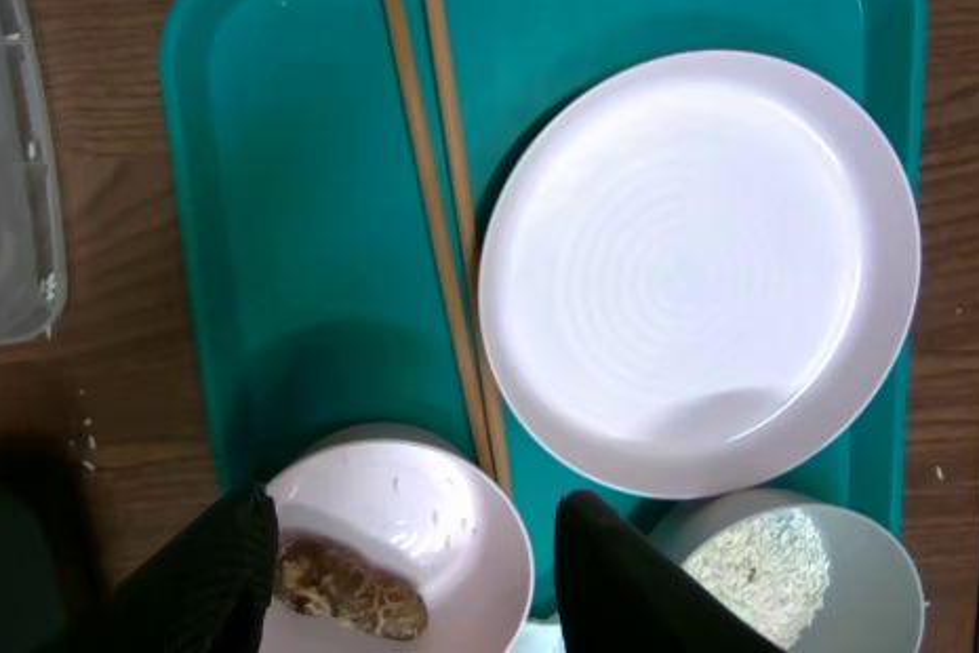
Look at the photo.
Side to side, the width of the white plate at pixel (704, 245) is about 18.6 cm.
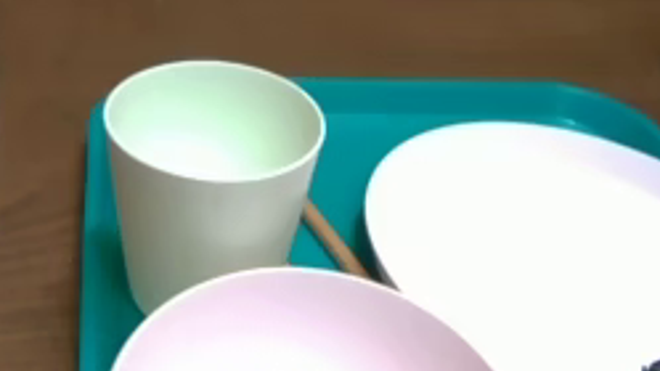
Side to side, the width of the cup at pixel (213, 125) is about 6.6 cm.
